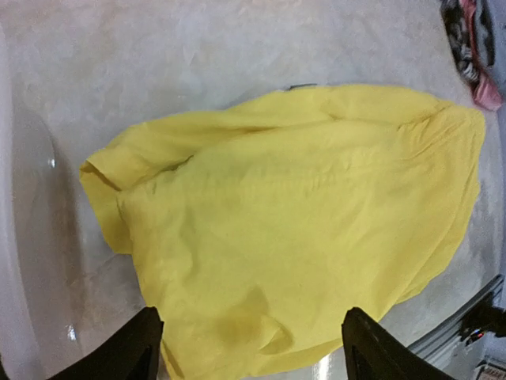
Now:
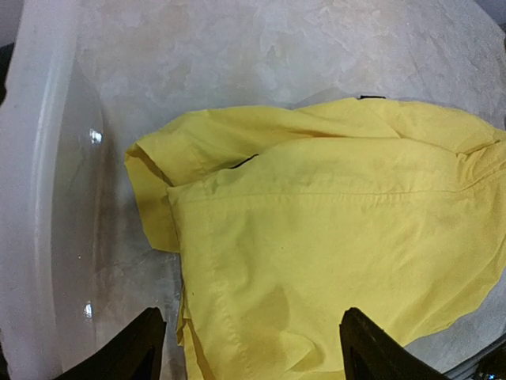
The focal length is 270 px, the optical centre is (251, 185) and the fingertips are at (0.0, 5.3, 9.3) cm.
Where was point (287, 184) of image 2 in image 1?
[221, 179]
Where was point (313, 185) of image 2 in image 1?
[249, 177]
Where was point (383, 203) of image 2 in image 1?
[325, 184]
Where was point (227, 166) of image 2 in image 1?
[167, 169]
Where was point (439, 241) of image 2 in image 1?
[394, 211]
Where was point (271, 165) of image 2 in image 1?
[206, 163]
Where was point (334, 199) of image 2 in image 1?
[272, 186]
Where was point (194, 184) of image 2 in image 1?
[136, 187]
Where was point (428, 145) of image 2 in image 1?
[364, 122]
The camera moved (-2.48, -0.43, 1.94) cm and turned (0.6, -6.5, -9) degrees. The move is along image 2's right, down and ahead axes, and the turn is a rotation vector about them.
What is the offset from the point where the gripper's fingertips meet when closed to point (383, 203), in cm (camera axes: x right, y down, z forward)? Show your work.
Match in image 1: (325, 184)
Lens distortion: too large to triangulate
Depth by eye ≈ 20.4 cm
Right of the camera ≈ 11.0 cm
Down from the camera ≈ 1.5 cm
From the fingertips = (right, down, depth) − fingertips = (11.0, 1.5, 20.4) − (0.0, 5.3, 9.3) = (11.0, -3.8, 11.1) cm
If I closed now, would that point be between the fingertips? no
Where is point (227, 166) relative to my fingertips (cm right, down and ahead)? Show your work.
Match in image 1: (167, 169)
Lens distortion: too large to triangulate
Depth by eye ≈ 18.2 cm
Right of the camera = (x − centre x) × depth / focal length = (227 − 251) × 18.2 / 270 = -1.6 cm
Down from the camera = (y − centre y) × depth / focal length = (166 − 185) × 18.2 / 270 = -1.3 cm
From the fingertips = (right, down, depth) − fingertips = (-1.6, -1.3, 18.2) − (0.0, 5.3, 9.3) = (-1.6, -6.6, 8.9) cm
If I closed now, would that point be between the fingertips? no
